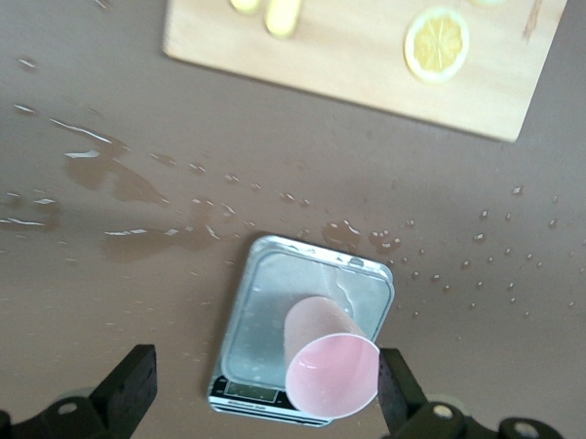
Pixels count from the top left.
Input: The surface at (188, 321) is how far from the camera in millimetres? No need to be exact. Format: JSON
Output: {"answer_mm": 387}
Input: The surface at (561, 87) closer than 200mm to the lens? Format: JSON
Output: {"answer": false}
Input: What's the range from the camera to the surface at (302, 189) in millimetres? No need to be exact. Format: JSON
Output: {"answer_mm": 366}
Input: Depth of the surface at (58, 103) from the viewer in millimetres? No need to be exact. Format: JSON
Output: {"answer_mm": 318}
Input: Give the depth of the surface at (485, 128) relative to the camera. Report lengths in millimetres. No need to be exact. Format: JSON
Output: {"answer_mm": 366}
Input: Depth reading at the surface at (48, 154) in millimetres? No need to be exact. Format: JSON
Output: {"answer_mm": 327}
